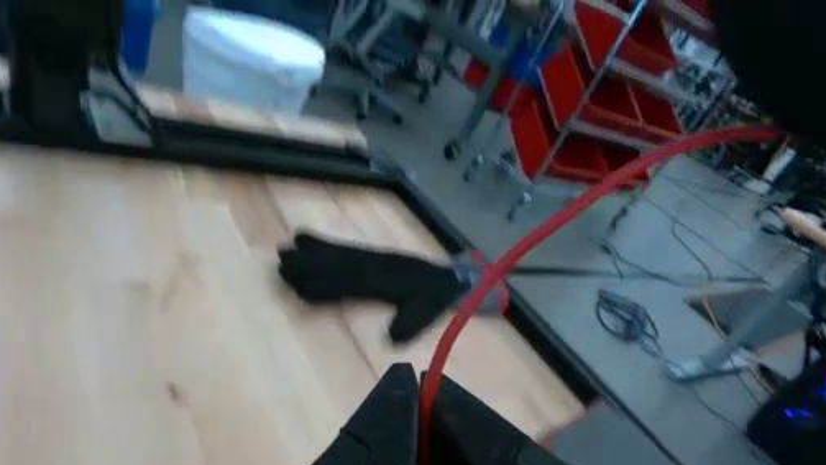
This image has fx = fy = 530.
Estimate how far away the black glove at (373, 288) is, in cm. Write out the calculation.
Physical size: about 14.5 cm
Endpoints: (279, 257), (442, 312)
Size in pixels = sqrt((442 - 279)^2 + (312 - 257)^2) = 172 px
Depth = focal length * physical size / size in pixels = 530 * 14.5 / 172 = 44.7 cm
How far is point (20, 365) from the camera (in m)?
0.276
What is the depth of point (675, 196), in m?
4.610
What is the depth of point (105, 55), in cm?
43.0
